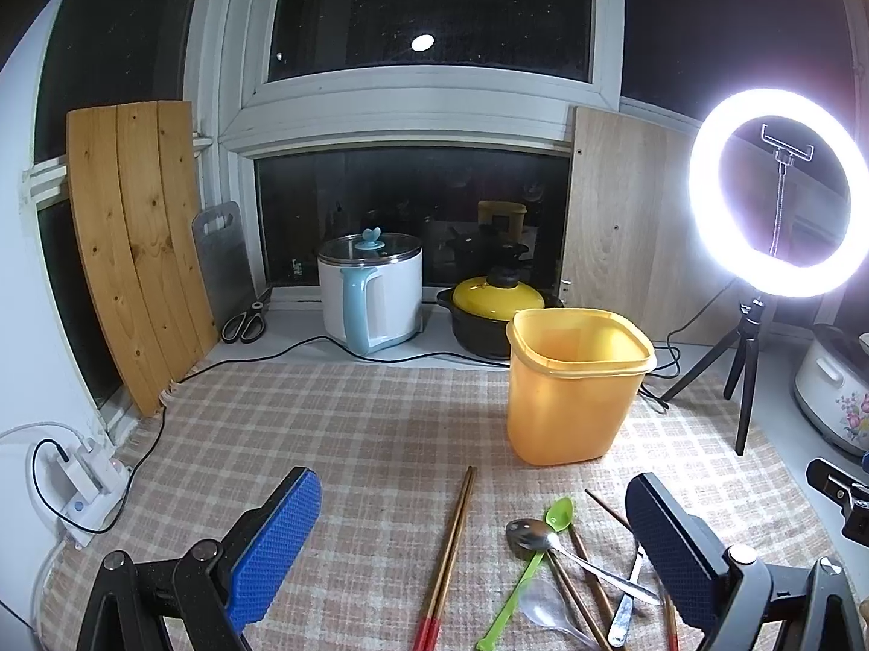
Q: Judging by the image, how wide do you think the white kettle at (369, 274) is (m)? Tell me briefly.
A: Somewhere near 0.158 metres.
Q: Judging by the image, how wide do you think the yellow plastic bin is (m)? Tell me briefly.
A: Somewhere near 0.131 metres.
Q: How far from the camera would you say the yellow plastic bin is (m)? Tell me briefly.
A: It's roughly 0.318 metres from the lens.
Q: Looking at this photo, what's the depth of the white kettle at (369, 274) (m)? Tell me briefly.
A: Maybe 0.492 metres.
